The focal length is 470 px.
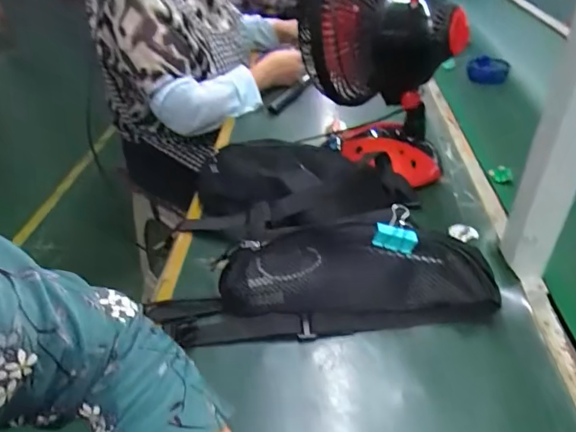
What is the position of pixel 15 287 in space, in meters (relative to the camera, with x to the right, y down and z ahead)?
(-0.159, 0.042, 0.272)

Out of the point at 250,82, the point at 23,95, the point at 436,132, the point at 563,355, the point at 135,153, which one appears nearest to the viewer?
the point at 563,355

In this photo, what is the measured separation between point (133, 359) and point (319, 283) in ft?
0.734

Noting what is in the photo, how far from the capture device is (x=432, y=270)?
19.03 inches

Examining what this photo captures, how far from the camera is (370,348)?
1.530 ft

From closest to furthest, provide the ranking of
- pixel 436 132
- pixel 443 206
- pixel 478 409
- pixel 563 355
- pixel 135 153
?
pixel 478 409
pixel 563 355
pixel 443 206
pixel 436 132
pixel 135 153

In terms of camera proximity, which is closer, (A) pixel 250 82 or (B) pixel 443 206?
(B) pixel 443 206

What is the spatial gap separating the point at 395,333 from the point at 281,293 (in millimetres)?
124

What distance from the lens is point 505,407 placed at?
0.386 meters

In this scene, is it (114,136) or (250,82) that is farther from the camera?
(114,136)

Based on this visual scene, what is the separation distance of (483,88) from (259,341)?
0.849 metres

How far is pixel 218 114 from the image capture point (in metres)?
0.920

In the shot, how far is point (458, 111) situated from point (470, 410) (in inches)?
34.83

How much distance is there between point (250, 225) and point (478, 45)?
80.4 centimetres

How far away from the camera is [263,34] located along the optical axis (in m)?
1.255

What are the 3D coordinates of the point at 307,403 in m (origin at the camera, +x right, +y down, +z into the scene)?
(0.017, 0.170, 0.420)

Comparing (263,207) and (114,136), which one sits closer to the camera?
(263,207)

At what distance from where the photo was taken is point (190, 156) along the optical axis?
983 millimetres

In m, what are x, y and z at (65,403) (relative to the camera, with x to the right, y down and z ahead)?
(-0.147, 0.123, 0.306)

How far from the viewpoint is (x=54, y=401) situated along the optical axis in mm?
302

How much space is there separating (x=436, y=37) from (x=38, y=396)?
54.4 centimetres

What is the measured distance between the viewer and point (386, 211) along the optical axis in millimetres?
525

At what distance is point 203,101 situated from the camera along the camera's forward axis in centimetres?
90.7
